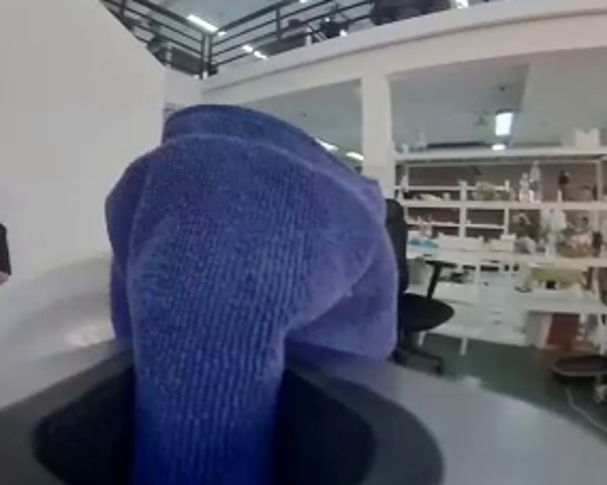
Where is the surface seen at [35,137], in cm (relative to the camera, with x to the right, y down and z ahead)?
(-130.5, -48.6, 116.5)

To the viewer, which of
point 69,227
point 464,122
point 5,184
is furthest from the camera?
point 464,122

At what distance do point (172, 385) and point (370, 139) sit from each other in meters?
3.062

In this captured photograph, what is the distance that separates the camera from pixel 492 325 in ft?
9.123

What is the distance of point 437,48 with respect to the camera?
2.504 metres

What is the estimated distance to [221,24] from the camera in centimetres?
623.2

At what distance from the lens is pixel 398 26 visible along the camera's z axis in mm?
2550

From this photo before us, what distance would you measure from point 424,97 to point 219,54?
9.408ft

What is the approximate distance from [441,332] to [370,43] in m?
2.581

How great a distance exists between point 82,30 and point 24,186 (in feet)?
3.217

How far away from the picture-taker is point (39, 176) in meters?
1.216

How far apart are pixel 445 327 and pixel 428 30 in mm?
2479

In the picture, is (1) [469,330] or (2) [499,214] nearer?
(1) [469,330]

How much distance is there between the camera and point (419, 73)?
2.724 metres

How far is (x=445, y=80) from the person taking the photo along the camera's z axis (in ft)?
9.563

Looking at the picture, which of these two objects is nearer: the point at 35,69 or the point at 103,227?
the point at 35,69

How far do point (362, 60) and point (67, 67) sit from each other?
2565 mm

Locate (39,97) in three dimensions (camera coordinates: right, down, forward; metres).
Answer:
(-1.302, -0.707, 1.143)

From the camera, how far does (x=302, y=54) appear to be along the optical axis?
3046 millimetres

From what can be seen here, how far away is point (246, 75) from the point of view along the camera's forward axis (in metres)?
3.425

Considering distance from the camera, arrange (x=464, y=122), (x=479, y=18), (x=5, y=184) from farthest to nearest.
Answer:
(x=464, y=122) → (x=479, y=18) → (x=5, y=184)

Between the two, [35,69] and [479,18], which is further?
[479,18]

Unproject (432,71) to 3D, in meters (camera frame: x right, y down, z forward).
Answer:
(1.229, -1.456, 2.673)
